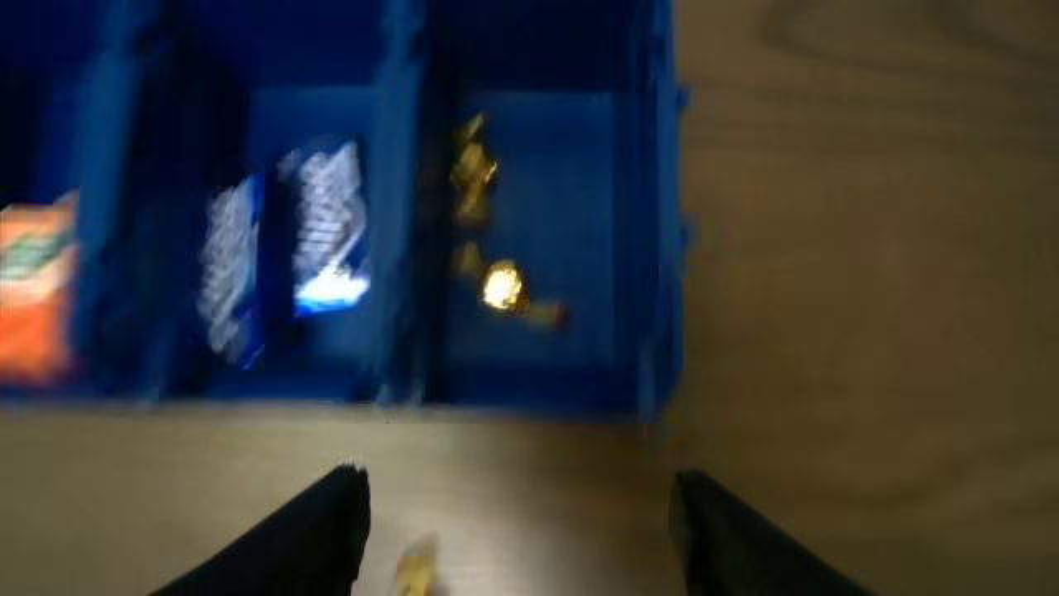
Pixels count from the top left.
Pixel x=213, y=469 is 0 cm above the table.
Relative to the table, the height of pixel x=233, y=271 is 4 cm.
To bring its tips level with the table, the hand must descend 16 cm.
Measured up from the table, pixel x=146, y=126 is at 7 cm.
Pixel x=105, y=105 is 8 cm above the table.
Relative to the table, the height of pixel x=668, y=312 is 8 cm.
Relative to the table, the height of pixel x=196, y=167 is 4 cm.
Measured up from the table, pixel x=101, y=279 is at 8 cm.
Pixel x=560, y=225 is 0 cm above the table.
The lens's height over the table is 26 cm.
